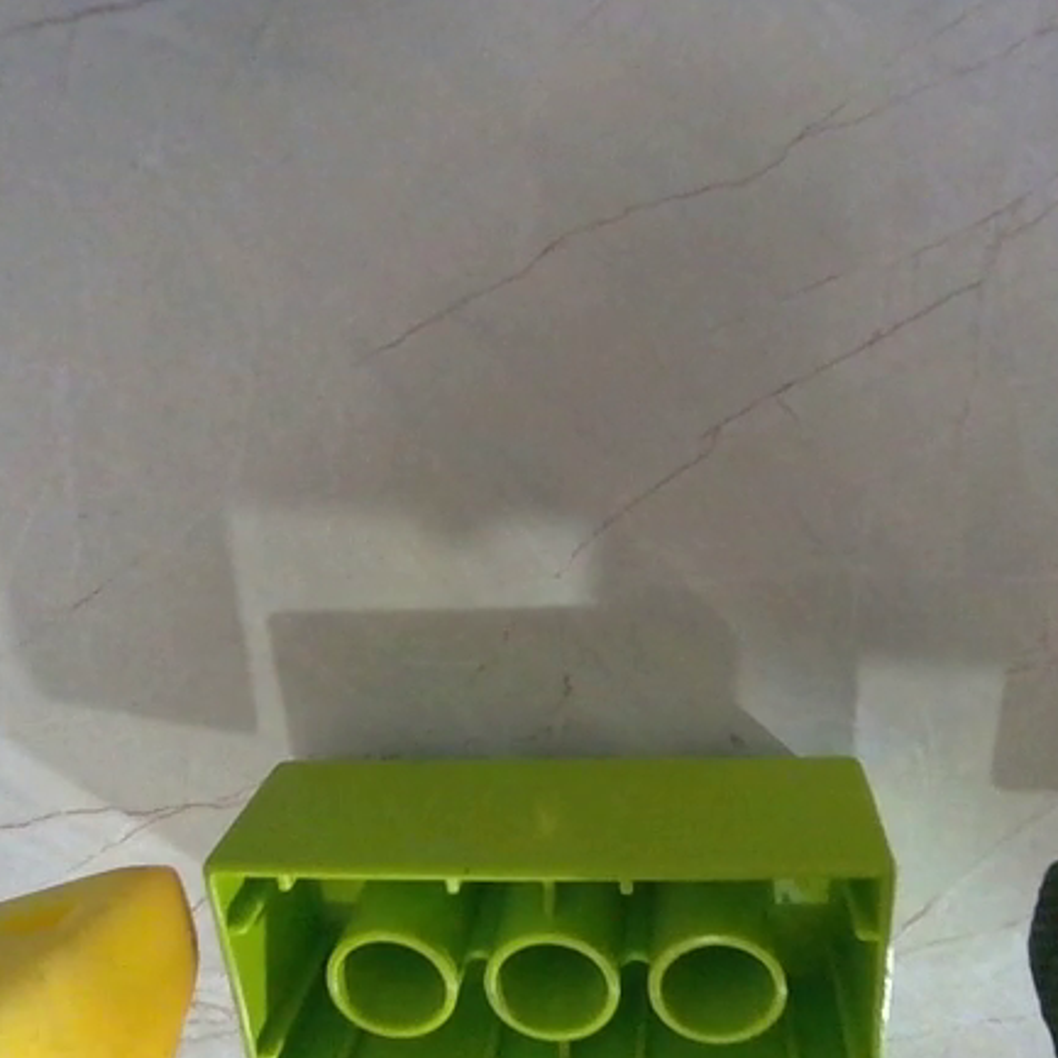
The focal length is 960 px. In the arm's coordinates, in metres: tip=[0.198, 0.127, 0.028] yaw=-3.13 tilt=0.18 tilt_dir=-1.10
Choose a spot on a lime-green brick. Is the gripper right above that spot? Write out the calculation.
Lime-green brick: pixel (558, 954)
Going straight down, the gripper lands at: (614, 915)
Gap right in the picture ~ -0.006 m
Gap up in the picture ~ -0.007 m
Picture right, in the arm's axes = (cos(yaw), sin(yaw)) = (cos(-3.13), sin(-3.13)) = (-1.000, -0.012)
Picture up, in the arm's axes = (-sin(yaw), cos(yaw)) = (0.012, -1.000)
Move = gap right * picture right + gap up * picture up = -0.006 * (-1.000, -0.012) + (-0.007) * (0.012, -1.000) = (0.006, 0.007) m
Goal = tip + move = (0.198, 0.127) + (0.006, 0.007) = (0.204, 0.134) m
Length of the move = sqrt(0.006**2 + 0.007**2) = 0.009 m
Lined up (within 0.02 m)? 0.009 < 0.02, so yes
